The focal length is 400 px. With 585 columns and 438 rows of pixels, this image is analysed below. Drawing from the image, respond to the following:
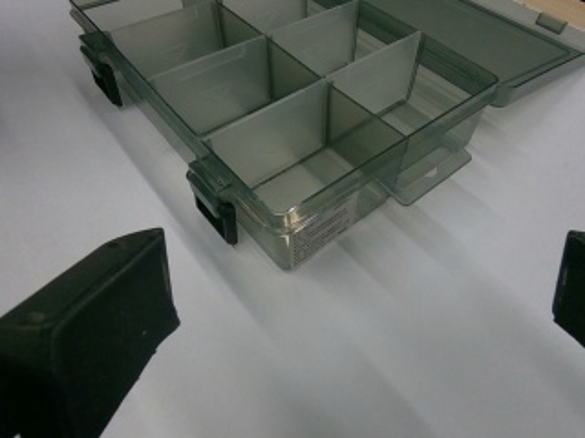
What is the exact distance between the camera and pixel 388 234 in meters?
0.177

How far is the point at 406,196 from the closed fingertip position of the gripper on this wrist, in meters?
0.045

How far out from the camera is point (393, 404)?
0.443ft

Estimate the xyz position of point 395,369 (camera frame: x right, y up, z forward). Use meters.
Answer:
(0.038, -0.055, 0.142)

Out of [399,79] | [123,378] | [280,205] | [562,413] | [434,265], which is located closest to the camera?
[123,378]

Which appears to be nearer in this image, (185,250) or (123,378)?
(123,378)

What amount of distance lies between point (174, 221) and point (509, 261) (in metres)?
0.150

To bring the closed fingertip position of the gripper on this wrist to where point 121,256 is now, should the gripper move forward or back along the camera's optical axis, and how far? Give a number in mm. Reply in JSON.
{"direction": "back", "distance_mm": 32}

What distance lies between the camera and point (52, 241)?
7.14 inches

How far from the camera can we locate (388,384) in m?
0.139

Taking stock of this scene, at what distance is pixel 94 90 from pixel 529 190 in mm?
249

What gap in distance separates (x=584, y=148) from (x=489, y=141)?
5.3 cm

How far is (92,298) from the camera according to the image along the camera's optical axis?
0.222ft

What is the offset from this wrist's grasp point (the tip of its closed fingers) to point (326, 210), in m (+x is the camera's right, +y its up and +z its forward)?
(-0.007, 0.009, 0.033)

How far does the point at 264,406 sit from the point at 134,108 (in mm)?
178

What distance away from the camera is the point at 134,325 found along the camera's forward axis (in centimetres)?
8.0

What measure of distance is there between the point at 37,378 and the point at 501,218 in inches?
7.19

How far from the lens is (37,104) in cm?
23.8

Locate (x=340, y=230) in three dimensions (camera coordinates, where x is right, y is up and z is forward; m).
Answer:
(0.022, -0.005, 0.173)

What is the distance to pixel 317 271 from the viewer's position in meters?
0.167

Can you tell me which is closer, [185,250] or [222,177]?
[222,177]

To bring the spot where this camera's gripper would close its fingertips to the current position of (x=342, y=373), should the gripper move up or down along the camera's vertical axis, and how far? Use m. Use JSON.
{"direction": "down", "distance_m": 0.049}

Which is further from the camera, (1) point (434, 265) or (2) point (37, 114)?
(2) point (37, 114)

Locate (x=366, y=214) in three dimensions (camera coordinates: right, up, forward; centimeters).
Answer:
(3.5, 0.2, 18.2)

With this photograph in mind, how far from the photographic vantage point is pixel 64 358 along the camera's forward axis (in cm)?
6.2

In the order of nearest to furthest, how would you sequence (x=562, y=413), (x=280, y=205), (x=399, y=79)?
1. (x=562, y=413)
2. (x=280, y=205)
3. (x=399, y=79)
